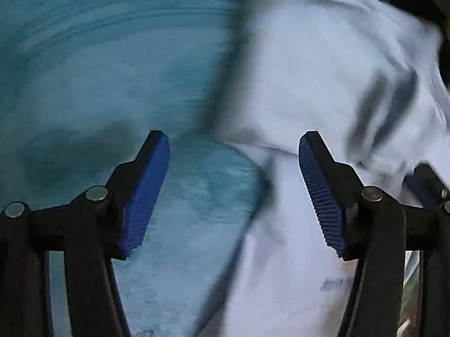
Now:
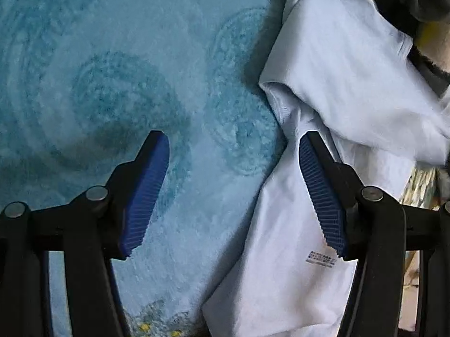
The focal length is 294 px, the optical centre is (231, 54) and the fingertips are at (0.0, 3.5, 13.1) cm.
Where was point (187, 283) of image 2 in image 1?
[175, 317]
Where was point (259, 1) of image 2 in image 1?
[213, 37]
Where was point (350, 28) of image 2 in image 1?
[339, 42]
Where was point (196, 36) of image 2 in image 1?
[137, 98]
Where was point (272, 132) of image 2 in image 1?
[250, 177]
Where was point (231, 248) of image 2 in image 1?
[217, 288]
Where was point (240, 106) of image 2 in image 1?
[205, 158]
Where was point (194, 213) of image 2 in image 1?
[169, 260]
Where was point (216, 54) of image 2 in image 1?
[165, 110]
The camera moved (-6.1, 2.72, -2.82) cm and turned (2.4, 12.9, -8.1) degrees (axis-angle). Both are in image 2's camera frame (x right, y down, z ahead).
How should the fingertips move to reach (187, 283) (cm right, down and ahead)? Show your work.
Same point in image 1: (175, 317)
Lens distortion: too large to triangulate
Depth by eye ~ 13.9 cm
Right of the camera ~ -2.7 cm
Down from the camera ~ 14.1 cm
Offset = (right, down, depth) - fingertips = (-2.7, 14.1, 13.9) - (0.0, 3.5, 13.1) = (-2.7, 10.6, 0.8) cm
If I closed now, would that point be between the fingertips? no
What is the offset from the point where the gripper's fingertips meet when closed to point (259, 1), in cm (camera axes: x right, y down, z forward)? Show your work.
Same point in image 1: (213, 37)
Lens distortion: small
With the camera's turn undone = (213, 37) rotated by (-2.4, -12.9, 8.1) degrees = (147, 42)
Disparity in x = 147 - 259 = -112 px
Pixels from centre = 147 - 231 = -84 px
Depth = (focal length * move right - pixels from centre * move ahead) / disparity = (294 * (-6.1) - (-84) * (-2.82)) / (-112) = (-1793.4 - 236.88) / (-112) = -2030.28 / (-112) = 18.1 cm
Right of the camera = (x - centre x) * depth / focal length = (259 - 231) * 18.1 / 294 = 1.7 cm
Down from the camera = (y - centre y) * depth / focal length = (1 - 54) * 18.1 / 294 = -3.3 cm
Offset = (right, down, depth) - fingertips = (1.7, -3.3, 18.1) - (0.0, 3.5, 13.1) = (1.7, -6.8, 5.0) cm
If I closed now, would that point be between the fingertips? no
